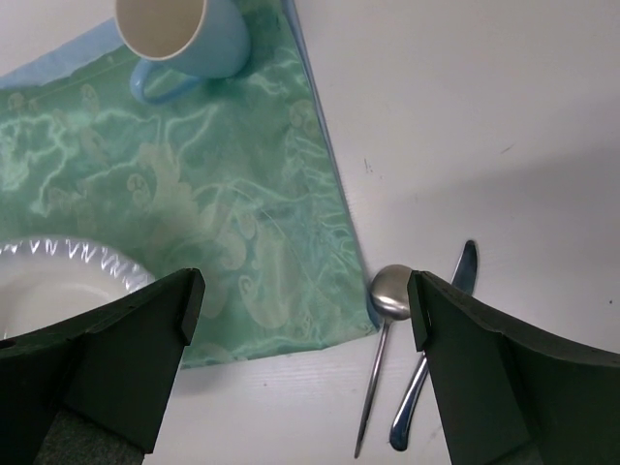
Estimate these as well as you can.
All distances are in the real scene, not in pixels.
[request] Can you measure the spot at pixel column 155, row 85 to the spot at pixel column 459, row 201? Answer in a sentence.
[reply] It comes to 32.9 cm.
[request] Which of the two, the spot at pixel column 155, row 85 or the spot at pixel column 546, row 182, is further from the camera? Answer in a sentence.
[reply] The spot at pixel column 155, row 85 is further.
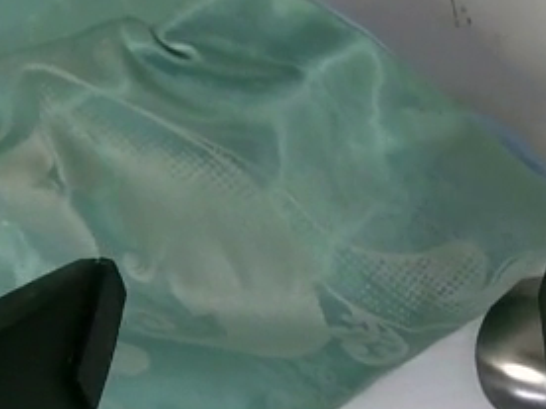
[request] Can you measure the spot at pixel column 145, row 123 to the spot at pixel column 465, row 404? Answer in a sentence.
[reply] It comes to 15.1 cm.
